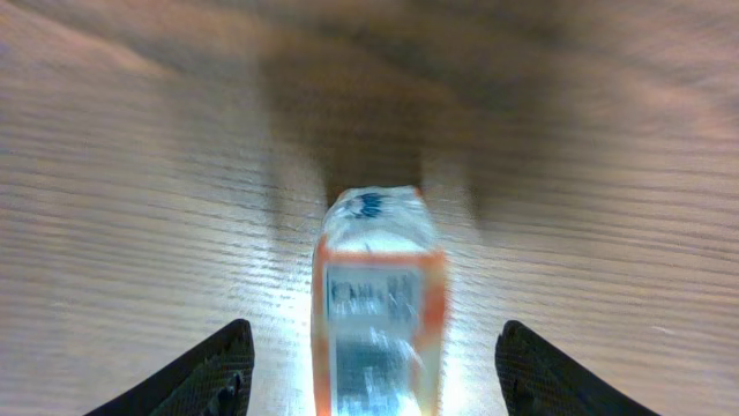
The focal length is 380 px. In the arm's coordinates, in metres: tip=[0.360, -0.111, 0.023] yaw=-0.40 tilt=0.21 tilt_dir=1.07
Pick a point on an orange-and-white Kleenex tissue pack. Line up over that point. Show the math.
Orange-and-white Kleenex tissue pack: at (378, 255)
Going straight down, the gripper lands at: (368, 341)
Offset right in the image ≈ 0.001 m
Offset up in the image ≈ 0.028 m
Image right, in the arm's axes = (cos(yaw), sin(yaw)) = (cos(-0.40), sin(-0.40)) = (0.921, -0.389)
Image up, in the arm's axes = (-sin(yaw), cos(yaw)) = (0.389, 0.921)
Move = offset right × image right + offset up × image up = 0.001 × (0.921, -0.389) + 0.028 × (0.389, 0.921) = (0.012, 0.025) m
Goal = tip + move = (0.360, -0.111) + (0.012, 0.025) = (0.372, -0.086) m
Distance to move = √(0.012² + 0.025²) = 0.028 m
Lined up already (within 0.02 m)? 0.028 ≥ 0.02, so no
